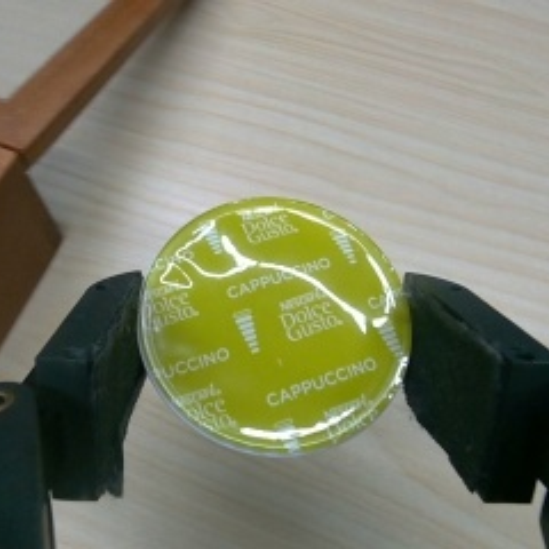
The green-lidded cappuccino capsule — how wide is it in reality in inches? Number only.
1.8
